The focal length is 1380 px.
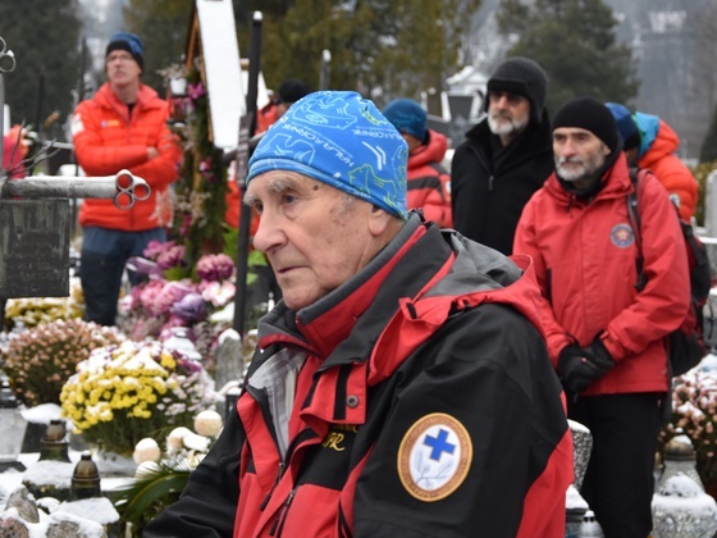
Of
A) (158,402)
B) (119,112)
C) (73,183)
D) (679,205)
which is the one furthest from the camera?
(119,112)

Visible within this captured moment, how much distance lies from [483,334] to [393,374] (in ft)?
0.57

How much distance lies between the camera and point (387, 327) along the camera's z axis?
96.0 inches

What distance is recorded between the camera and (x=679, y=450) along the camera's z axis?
20.8 feet

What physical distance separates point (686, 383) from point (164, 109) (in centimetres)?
414

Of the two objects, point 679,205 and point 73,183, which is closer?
point 73,183

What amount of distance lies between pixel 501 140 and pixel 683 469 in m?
1.74

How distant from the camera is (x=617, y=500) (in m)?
5.15

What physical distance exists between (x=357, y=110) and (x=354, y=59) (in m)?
21.5

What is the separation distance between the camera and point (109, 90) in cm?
934

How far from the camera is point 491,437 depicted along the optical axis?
2.30 m

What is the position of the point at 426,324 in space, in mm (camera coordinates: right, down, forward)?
(120, 97, 2409)

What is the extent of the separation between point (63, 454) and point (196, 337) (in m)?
3.60

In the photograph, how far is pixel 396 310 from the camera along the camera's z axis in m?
2.49

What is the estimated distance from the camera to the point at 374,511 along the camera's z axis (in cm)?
230

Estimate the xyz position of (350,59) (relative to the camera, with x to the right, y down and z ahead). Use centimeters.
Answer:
(-14, -359, 2354)

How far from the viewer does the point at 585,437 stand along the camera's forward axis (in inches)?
181

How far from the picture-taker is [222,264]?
9.95 meters

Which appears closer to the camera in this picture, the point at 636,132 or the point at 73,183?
the point at 73,183

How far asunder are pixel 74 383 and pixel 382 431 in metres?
4.50

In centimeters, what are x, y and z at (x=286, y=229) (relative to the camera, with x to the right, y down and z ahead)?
(-14, -7, 261)

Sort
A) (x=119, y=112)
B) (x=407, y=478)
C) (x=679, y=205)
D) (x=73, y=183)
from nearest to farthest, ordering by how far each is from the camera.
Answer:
(x=407, y=478), (x=73, y=183), (x=679, y=205), (x=119, y=112)

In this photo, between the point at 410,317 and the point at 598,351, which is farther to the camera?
the point at 598,351
